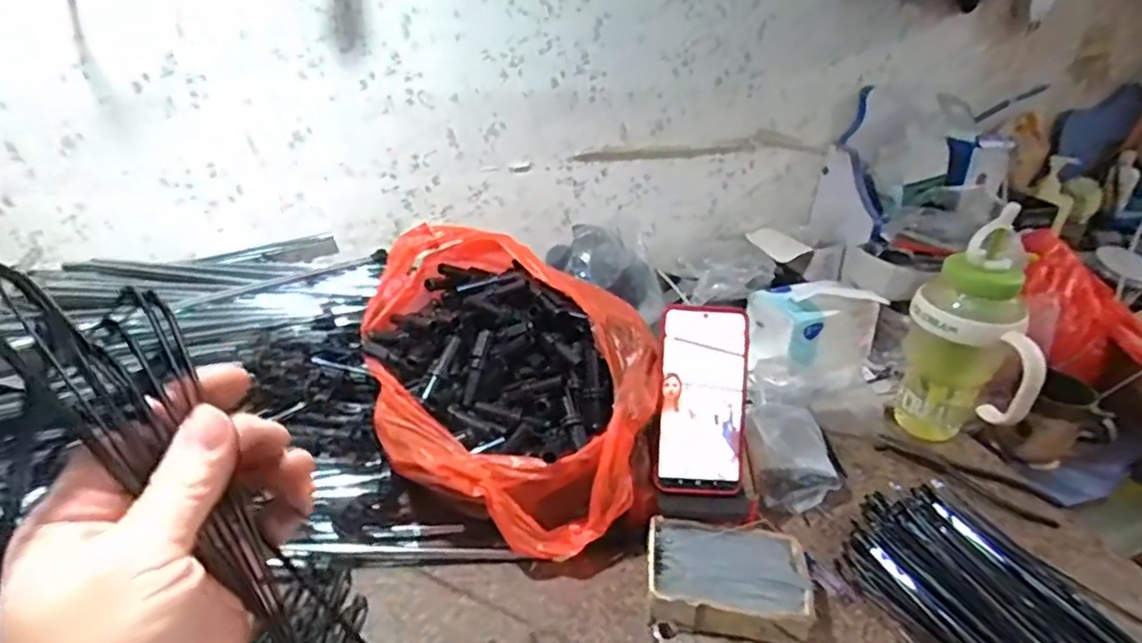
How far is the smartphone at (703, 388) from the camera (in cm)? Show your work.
Edges: (706, 306), (699, 494)
Real size parallel to the image plane ~ 16.6 cm
Apparent size = sqrt((706 - 699)**2 + (494 - 306)**2) = 188 px
Focal length ~ 640 px
Distance from the camera = focal length * real size / apparent size = 640 * 16.6 / 188 = 56.5 cm
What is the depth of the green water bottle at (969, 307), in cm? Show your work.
Edges: (1009, 202), (1009, 424)
Real size parallel to the image plane ~ 24.0 cm
Apparent size = 424 - 202 = 222 px
Distance from the camera = focal length * real size / apparent size = 640 * 24.0 / 222 = 69.2 cm
